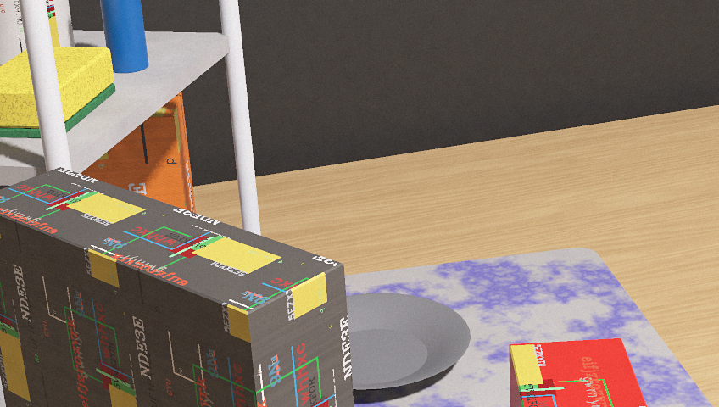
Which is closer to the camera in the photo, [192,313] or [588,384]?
[192,313]

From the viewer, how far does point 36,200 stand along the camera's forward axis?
0.631 m

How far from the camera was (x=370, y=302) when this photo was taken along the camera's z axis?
1120 millimetres

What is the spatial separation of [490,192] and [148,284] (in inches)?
33.18

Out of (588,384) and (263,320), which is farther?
(588,384)

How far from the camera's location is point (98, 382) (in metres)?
0.607

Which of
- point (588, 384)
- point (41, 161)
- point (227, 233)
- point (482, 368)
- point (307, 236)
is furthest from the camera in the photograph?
point (307, 236)

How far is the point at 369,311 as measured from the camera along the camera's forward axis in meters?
1.113

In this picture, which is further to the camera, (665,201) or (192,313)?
(665,201)

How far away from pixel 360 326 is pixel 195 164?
1.409ft

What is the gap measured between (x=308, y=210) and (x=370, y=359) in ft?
1.055

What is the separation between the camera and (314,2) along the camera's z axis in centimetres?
143.5

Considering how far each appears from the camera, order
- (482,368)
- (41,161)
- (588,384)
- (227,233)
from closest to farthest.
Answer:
(227,233)
(588,384)
(41,161)
(482,368)

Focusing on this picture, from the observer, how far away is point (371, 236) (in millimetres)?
1283

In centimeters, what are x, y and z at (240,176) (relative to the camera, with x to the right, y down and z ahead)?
(-9.3, -2.1, 104.8)

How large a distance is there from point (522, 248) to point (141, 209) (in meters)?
0.674

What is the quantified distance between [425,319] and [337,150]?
0.445m

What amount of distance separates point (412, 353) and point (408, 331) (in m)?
0.035

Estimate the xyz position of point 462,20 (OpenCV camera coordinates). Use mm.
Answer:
(114, -202, 1488)

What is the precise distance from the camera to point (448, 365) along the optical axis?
3.312ft

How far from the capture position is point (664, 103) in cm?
159.5

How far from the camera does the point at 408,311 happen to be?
1.107 metres

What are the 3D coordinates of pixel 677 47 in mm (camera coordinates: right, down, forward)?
(372, -182, 1572)
